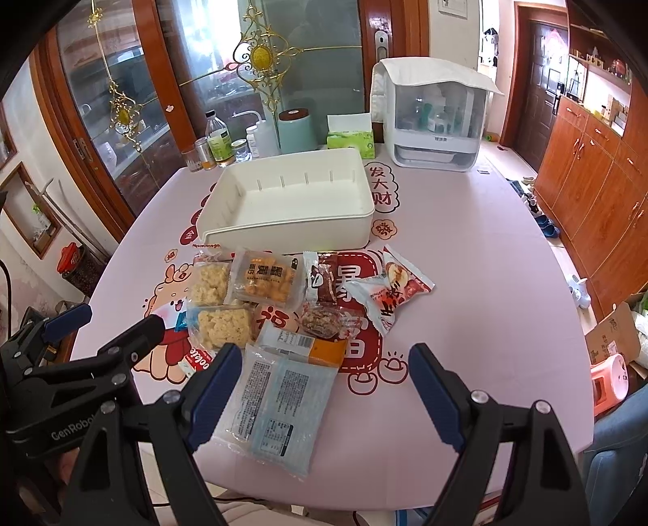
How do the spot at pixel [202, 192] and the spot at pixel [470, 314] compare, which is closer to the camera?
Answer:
spot at pixel [470, 314]
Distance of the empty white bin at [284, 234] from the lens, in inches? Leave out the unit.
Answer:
15.4
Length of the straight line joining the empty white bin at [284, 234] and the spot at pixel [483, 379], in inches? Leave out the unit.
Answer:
14.8
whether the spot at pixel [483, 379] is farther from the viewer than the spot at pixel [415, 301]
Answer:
nope
